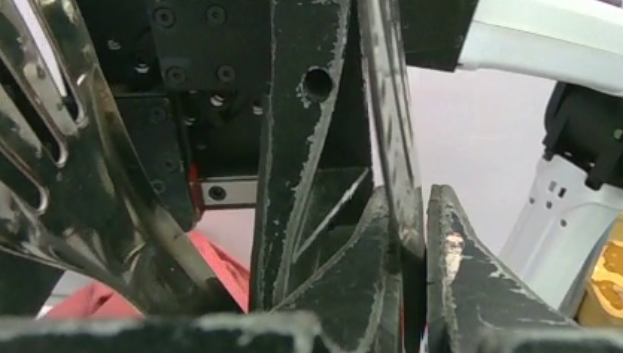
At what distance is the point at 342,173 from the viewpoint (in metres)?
0.19

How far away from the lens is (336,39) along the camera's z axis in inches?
6.37

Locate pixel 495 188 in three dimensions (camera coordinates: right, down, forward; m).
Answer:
(0.241, 0.016, 0.821)

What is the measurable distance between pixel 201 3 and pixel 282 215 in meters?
0.07

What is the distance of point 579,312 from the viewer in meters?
0.88

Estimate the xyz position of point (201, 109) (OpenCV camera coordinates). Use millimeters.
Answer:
(-34, -22, 215)

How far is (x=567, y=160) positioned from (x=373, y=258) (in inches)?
16.45

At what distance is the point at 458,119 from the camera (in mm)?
773

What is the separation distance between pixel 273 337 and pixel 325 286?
0.06 m

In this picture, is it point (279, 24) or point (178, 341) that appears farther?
point (279, 24)

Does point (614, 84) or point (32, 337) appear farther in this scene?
point (614, 84)

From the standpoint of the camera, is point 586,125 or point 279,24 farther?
point 586,125

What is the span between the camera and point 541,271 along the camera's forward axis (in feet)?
1.58

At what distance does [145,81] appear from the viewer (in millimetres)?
209

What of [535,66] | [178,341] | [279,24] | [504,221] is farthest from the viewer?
[504,221]

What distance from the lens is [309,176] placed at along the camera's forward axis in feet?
0.53

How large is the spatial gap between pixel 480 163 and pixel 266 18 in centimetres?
65.7

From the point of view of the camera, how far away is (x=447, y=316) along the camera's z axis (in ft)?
0.25

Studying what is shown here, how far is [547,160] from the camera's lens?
0.48 metres

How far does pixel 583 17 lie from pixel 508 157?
45.7cm

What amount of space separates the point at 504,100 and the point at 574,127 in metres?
0.31

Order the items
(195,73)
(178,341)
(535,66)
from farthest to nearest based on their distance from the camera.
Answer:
(535,66) → (195,73) → (178,341)

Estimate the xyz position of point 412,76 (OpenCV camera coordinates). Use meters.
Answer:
(0.119, -0.117, 0.746)
